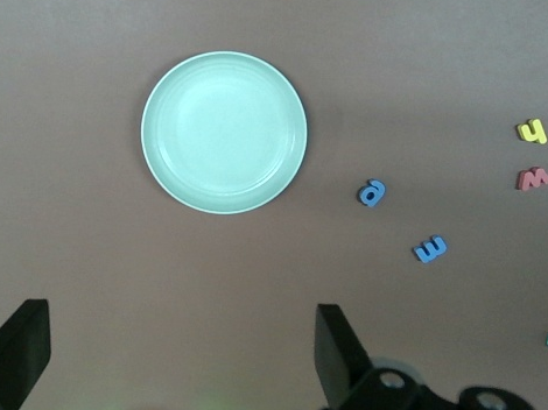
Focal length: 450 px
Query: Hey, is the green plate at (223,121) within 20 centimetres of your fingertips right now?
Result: No
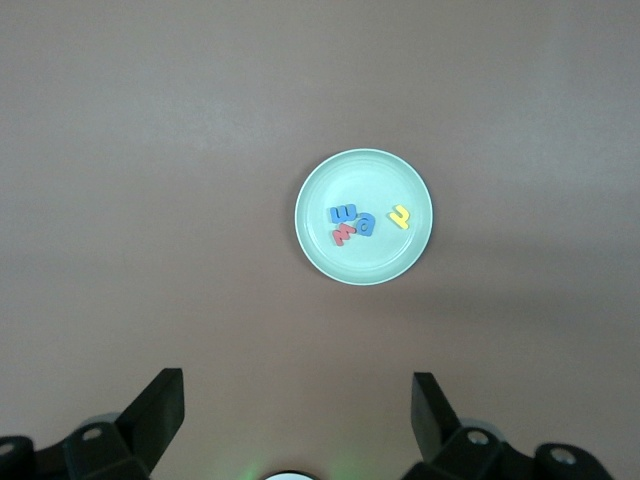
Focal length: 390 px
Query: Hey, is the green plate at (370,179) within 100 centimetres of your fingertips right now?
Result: Yes
